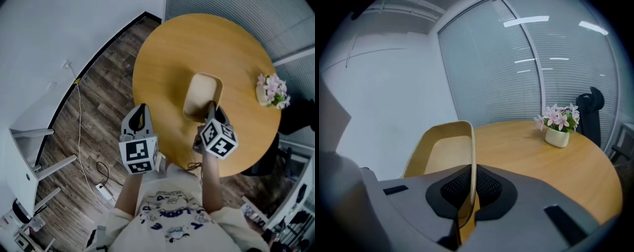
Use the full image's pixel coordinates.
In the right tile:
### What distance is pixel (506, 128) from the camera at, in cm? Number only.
53.3

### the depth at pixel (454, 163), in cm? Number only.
13.4

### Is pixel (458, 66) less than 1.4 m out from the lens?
Yes.

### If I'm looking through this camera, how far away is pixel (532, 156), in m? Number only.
0.240

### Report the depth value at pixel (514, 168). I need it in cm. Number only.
22.5

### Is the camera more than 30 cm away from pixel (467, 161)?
No.

